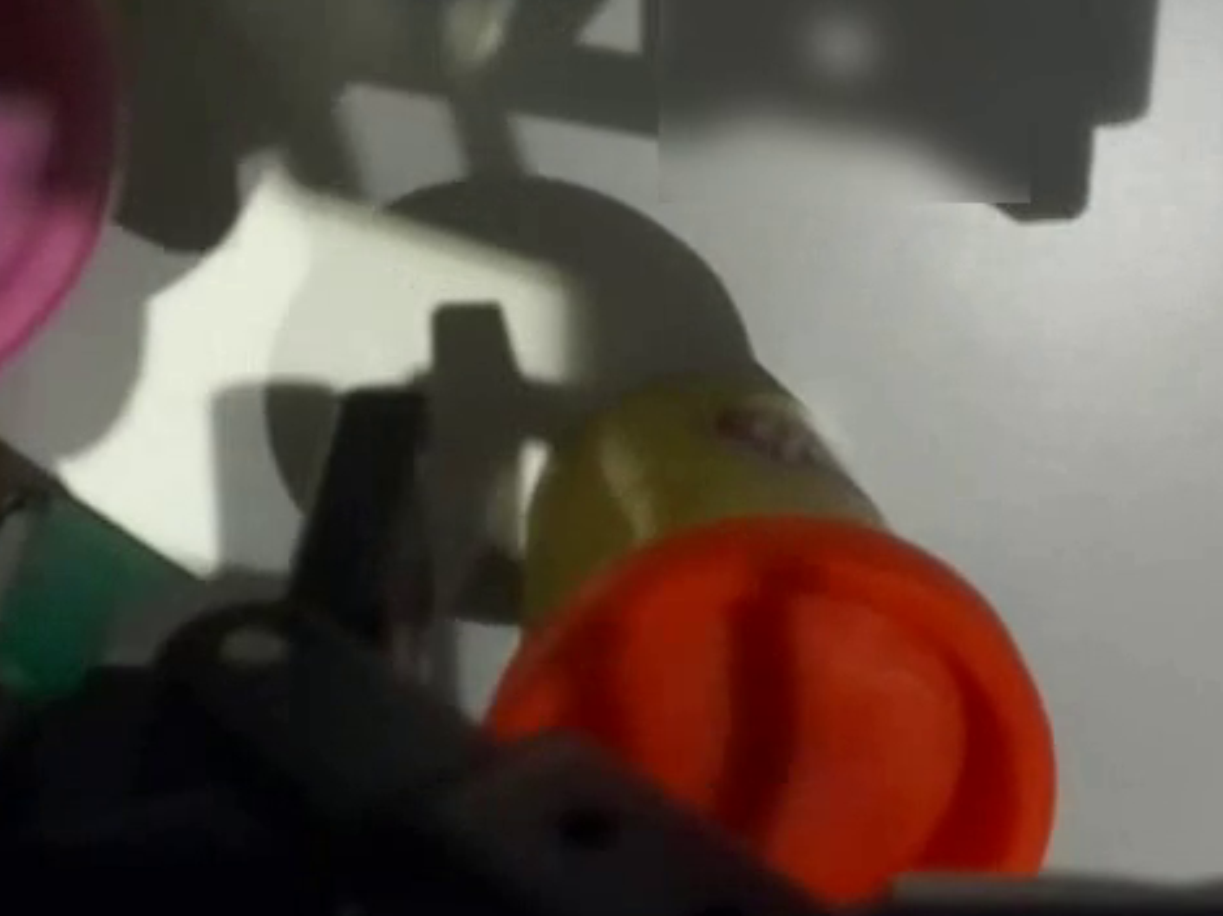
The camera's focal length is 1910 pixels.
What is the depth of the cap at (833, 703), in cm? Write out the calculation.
Physical size ≈ 4.4 cm
Edges: (591, 582), (1052, 813)
Apparent size = √((1052 − 591)² + (813 − 582)²) = 516 px
Depth = focal length × physical size ÷ apparent size = 1910 × 4.4 ÷ 516 = 16.3 cm
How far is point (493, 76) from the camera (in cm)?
20.1
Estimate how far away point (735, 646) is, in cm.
15.9
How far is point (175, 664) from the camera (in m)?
0.114
